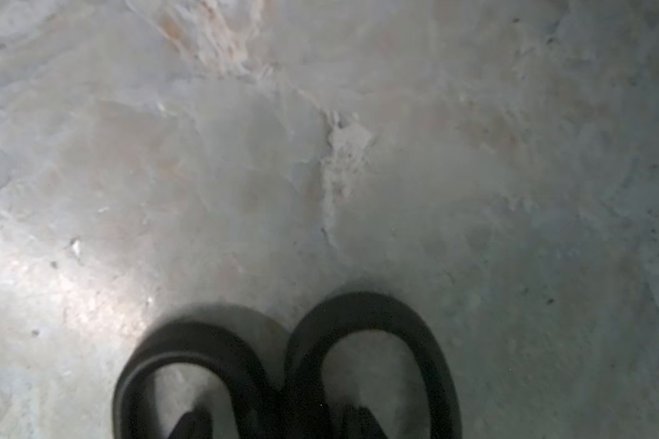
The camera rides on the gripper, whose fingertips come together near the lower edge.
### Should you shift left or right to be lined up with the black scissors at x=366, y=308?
right

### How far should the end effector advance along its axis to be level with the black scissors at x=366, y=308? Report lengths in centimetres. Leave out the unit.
0.6

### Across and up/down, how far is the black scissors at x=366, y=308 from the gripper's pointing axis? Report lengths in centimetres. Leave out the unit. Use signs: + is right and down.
2.0, -2.8

